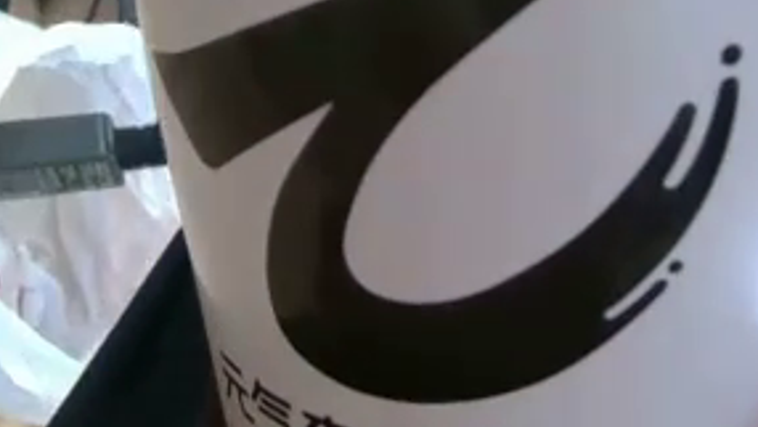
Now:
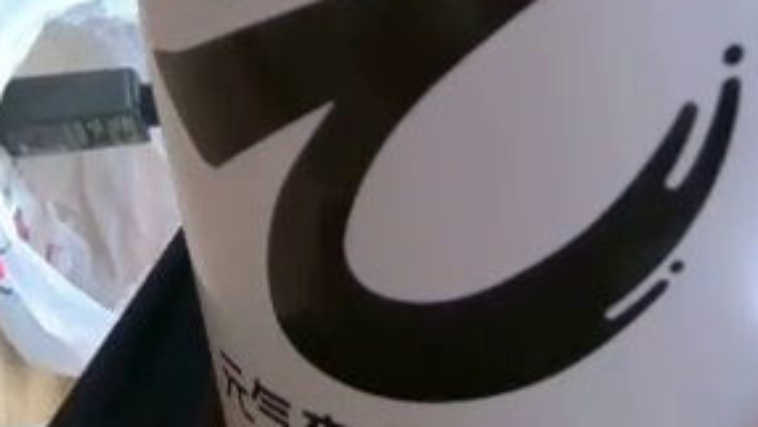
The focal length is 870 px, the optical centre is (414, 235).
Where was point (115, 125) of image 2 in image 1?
[88, 171]
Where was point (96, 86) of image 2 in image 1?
[70, 130]
